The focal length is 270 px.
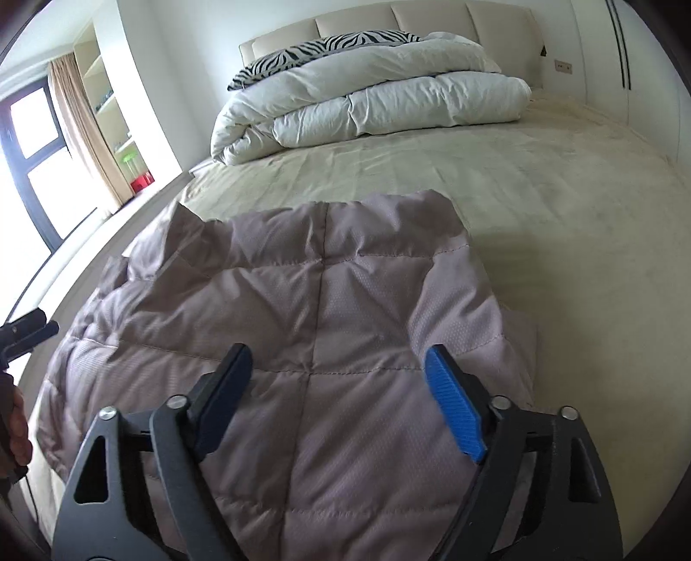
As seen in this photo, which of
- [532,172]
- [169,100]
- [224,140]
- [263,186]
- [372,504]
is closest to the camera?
[372,504]

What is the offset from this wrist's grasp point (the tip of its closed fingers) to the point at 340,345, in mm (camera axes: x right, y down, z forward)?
(1, -4, -2)

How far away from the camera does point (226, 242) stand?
0.665 ft

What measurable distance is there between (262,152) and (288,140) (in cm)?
9.9

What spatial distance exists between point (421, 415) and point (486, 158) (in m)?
0.44

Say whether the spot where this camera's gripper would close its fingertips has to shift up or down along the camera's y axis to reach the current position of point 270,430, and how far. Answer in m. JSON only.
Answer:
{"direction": "down", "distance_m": 0.026}

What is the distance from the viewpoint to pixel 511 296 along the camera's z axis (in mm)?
186

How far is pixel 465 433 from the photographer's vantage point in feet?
0.21

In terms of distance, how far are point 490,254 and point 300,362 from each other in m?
0.20

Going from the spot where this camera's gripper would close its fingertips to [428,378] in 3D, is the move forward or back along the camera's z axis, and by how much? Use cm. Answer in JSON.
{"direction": "back", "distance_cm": 2.7}

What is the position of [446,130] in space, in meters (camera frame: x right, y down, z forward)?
(0.258, -0.347, 0.524)

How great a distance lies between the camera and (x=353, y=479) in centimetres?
7.6

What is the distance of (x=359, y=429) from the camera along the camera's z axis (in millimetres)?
94

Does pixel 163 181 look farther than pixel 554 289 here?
Yes

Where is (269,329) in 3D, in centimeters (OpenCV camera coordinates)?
(-3.6, 2.7, 13.7)

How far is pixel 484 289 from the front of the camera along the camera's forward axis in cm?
13.0

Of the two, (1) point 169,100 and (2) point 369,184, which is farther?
(1) point 169,100

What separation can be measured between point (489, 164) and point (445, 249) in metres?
0.30

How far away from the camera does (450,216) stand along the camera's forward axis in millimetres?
182

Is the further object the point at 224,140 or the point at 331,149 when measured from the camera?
the point at 224,140

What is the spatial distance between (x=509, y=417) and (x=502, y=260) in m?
0.20

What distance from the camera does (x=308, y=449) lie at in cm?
9.0

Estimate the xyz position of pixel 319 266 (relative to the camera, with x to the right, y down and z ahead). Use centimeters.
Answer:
(-1.1, -0.7, 16.4)

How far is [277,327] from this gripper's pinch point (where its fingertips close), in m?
0.04

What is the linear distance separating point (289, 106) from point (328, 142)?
15.6 cm

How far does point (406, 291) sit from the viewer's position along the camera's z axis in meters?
0.14

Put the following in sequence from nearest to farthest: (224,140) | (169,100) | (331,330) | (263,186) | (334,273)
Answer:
1. (331,330)
2. (334,273)
3. (263,186)
4. (224,140)
5. (169,100)
